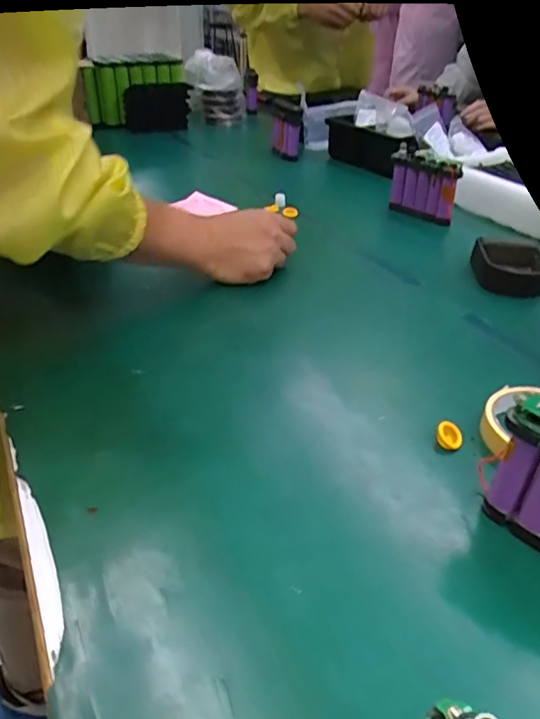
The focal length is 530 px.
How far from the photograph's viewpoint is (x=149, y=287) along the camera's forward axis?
1.923 ft

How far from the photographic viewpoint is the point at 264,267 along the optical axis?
24.29 inches

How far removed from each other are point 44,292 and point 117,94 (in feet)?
3.324

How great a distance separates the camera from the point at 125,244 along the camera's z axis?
50.1 centimetres

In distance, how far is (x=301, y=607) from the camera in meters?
0.301

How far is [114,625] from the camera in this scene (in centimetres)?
28.3

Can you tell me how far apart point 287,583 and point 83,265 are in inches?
14.77

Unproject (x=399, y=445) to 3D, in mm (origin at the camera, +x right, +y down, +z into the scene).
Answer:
(101, 67, 413)

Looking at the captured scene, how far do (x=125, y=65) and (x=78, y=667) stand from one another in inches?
54.01

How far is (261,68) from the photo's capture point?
1796 millimetres

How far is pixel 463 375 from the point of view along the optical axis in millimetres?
491

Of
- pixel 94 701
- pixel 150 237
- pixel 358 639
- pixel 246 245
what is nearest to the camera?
pixel 94 701

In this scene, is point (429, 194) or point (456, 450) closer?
point (456, 450)

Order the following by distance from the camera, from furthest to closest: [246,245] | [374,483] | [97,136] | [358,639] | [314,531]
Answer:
[97,136] > [246,245] > [374,483] > [314,531] > [358,639]

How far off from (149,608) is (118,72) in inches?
53.30

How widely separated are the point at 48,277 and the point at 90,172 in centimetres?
16.4

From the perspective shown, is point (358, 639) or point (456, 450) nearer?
point (358, 639)

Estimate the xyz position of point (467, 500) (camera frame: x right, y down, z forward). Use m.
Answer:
(0.138, 0.098, 0.372)

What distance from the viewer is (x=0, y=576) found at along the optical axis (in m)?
0.634

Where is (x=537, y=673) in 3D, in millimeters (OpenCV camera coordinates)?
(137, 160, 272)

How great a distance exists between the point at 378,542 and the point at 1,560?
0.499 m

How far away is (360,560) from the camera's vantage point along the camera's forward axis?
0.326 m

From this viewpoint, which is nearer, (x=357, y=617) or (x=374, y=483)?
(x=357, y=617)
